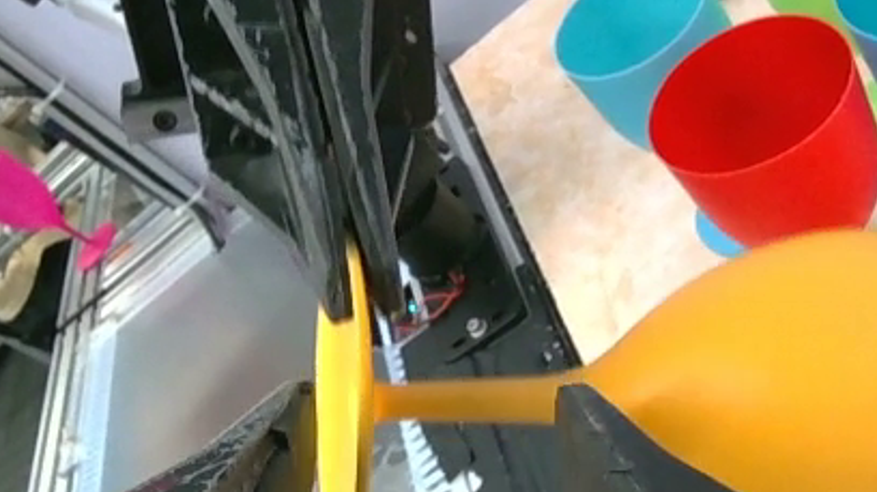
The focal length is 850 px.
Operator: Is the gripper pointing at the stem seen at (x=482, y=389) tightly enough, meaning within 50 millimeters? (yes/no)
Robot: yes
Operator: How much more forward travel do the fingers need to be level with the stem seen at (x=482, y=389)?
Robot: approximately 1.3 centimeters
